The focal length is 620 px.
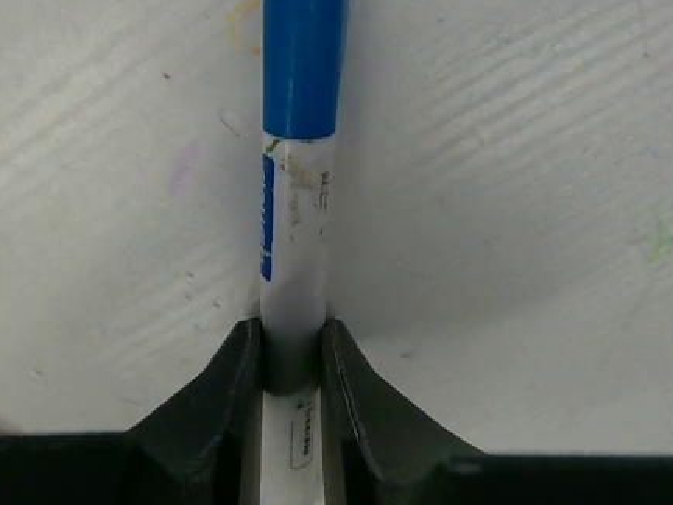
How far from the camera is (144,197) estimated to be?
0.137 m

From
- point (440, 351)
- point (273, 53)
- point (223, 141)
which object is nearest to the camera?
point (273, 53)

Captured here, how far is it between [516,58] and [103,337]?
0.117m

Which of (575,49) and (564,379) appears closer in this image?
(575,49)

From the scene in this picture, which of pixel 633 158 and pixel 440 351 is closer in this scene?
pixel 633 158

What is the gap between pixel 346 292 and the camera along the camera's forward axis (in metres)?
0.147

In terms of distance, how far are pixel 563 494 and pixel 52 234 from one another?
133mm

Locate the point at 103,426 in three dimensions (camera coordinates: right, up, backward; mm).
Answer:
(-64, -48, -165)

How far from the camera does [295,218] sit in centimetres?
12.3

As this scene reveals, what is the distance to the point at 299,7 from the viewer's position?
106 millimetres

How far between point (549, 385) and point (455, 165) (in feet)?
0.206

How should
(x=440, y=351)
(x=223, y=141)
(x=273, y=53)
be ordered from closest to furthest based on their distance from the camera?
(x=273, y=53) < (x=223, y=141) < (x=440, y=351)

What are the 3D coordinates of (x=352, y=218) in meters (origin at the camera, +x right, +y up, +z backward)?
(0.004, 0.008, -0.139)

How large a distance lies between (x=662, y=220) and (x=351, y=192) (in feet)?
0.225

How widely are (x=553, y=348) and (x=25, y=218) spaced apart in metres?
0.130

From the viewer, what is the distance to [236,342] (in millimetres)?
133

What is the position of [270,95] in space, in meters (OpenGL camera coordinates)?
(-0.013, 0.030, -0.114)

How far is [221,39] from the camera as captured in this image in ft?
0.403

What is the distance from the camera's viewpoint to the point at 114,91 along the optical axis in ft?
0.418

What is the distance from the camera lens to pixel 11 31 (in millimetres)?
122

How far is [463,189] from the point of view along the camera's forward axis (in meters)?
0.136

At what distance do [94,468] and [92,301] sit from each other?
0.392 ft

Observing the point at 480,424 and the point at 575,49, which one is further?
the point at 480,424
